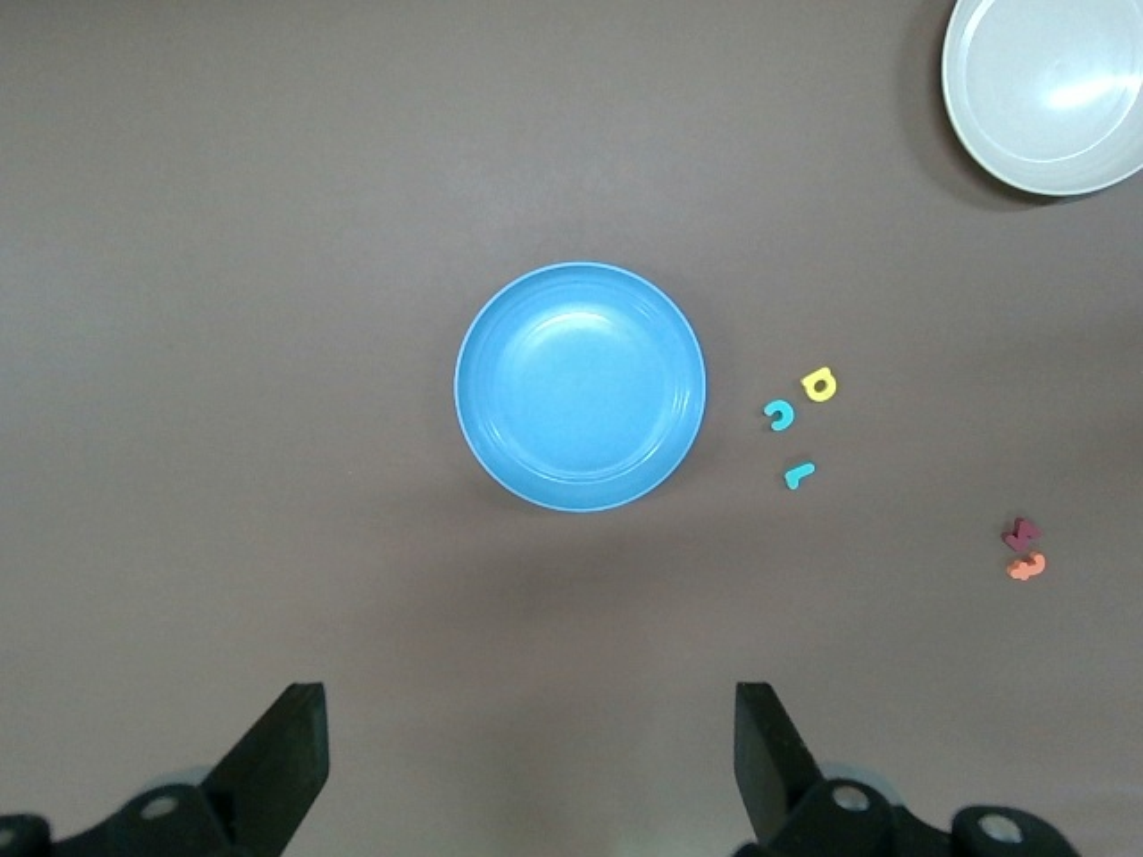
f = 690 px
From the image, the width of the blue plate is estimated at 196 millimetres.
